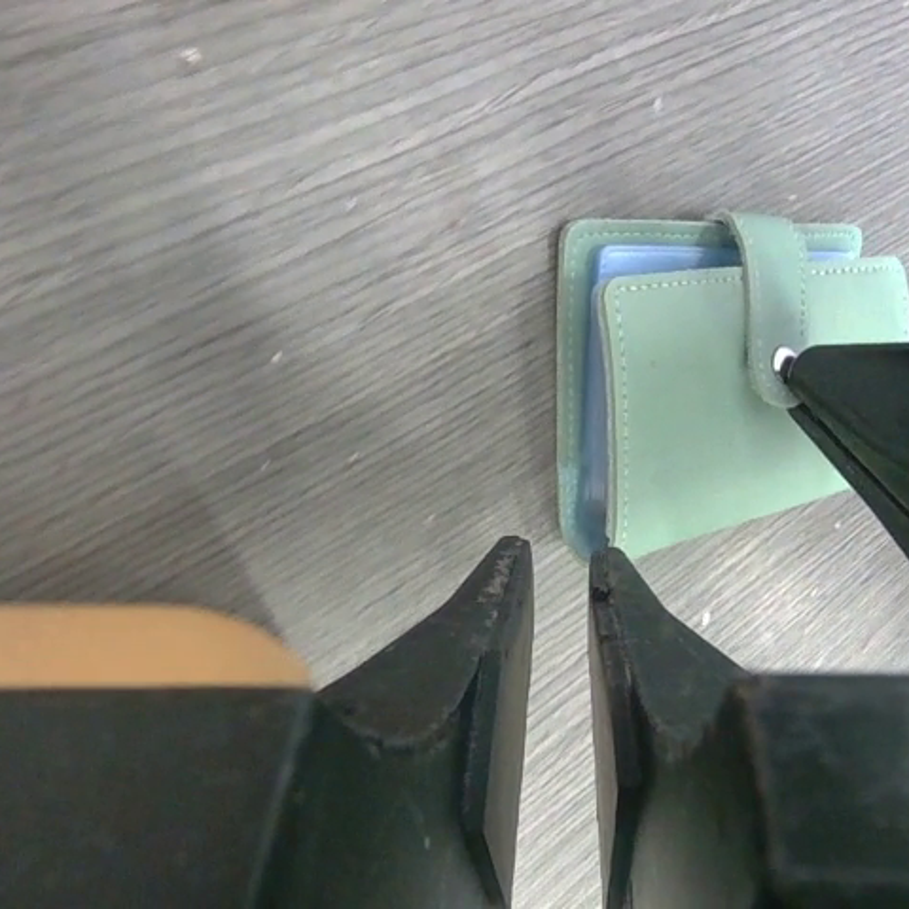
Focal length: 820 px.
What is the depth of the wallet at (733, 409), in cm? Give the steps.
Real size ≈ 7.9 cm
Endpoints: (733, 214), (733, 523)
Size in pixels = 523 - 214 = 309 px
Distance from the camera = focal length × real size / size in pixels = 820 × 7.9 / 309 = 21.0 cm
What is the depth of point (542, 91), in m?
0.17
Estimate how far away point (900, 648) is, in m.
0.31
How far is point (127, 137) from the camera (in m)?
0.13
